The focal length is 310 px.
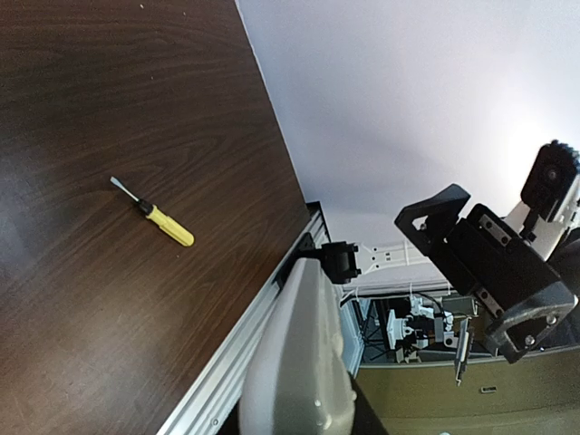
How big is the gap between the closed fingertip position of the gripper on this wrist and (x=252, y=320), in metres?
0.451

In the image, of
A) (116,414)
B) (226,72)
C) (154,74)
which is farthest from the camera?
(226,72)

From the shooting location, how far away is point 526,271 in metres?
0.178

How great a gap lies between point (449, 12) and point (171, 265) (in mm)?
754

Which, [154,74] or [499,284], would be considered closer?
[499,284]

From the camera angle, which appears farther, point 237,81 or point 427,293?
point 427,293

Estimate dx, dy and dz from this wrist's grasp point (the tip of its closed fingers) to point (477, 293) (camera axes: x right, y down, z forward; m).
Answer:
(0.146, 0.002, 0.124)

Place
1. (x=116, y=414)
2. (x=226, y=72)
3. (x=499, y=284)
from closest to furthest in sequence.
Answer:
(x=499, y=284), (x=116, y=414), (x=226, y=72)

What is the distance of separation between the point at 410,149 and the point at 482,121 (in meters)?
0.197

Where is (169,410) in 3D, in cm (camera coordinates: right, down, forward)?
(-16.8, 24.0, 32.6)

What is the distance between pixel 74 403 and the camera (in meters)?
0.220

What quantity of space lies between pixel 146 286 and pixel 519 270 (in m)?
0.386

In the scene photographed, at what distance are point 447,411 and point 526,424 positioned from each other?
740 millimetres

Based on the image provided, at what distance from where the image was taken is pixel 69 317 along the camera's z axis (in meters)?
0.242

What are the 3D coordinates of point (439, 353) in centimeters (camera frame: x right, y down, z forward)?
(141.6, 127.1, 264.6)

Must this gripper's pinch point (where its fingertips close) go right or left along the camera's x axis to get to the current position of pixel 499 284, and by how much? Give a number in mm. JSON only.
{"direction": "right", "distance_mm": 158}

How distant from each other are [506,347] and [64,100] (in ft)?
1.525

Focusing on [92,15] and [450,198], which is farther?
[92,15]

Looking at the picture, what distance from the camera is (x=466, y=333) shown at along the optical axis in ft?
2.309

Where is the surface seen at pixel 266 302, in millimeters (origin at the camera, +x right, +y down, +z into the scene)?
(-60, 145, 572)

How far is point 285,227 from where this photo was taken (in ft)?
2.236

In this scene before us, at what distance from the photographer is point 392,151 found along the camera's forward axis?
0.715 m

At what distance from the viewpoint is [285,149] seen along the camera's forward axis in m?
0.740

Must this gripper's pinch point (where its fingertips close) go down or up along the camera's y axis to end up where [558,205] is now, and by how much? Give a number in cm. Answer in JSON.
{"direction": "up", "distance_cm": 6.7}

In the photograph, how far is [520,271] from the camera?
183 mm

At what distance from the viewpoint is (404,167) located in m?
0.722

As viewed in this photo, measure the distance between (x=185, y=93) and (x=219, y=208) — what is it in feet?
0.656
